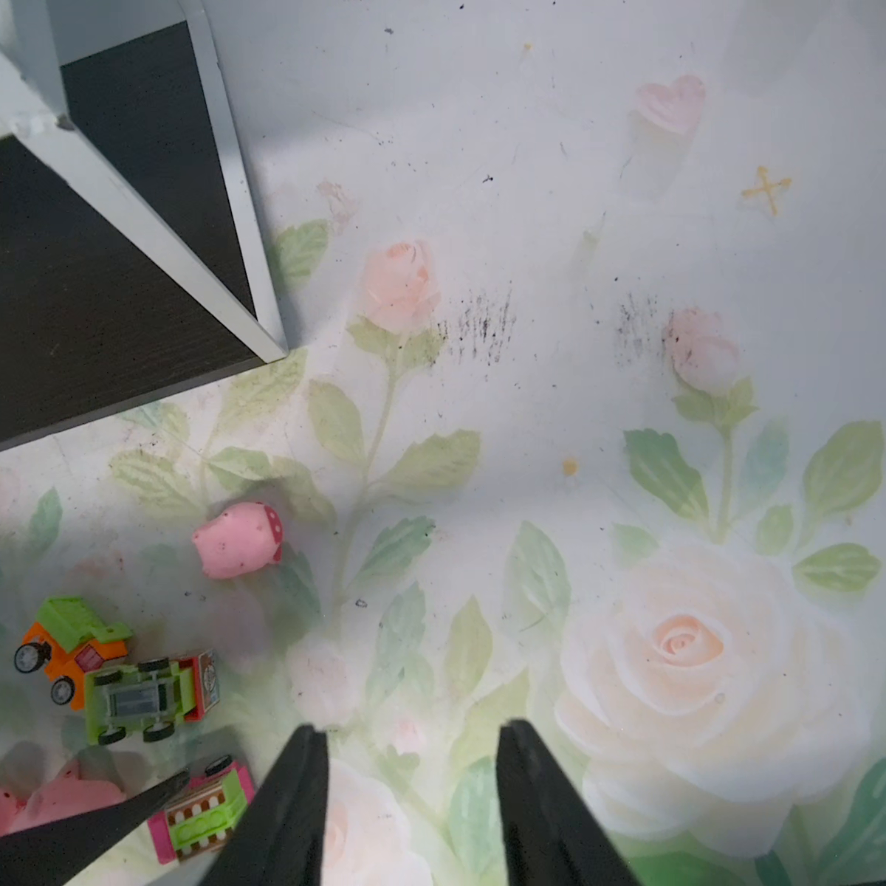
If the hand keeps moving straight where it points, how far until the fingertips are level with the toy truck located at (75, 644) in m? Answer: 0.115 m
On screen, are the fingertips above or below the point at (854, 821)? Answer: Above
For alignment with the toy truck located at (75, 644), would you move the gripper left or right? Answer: Left
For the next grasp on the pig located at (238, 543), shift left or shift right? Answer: Left
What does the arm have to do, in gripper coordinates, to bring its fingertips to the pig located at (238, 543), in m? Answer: 0.078 m to the left, then 0.054 m down, then 0.134 m forward
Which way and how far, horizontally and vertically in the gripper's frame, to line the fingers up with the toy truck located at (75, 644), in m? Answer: 0.158 m to the left, then 0.096 m down
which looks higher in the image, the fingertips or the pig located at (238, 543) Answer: The pig located at (238, 543)
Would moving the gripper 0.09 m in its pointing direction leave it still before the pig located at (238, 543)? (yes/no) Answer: Yes
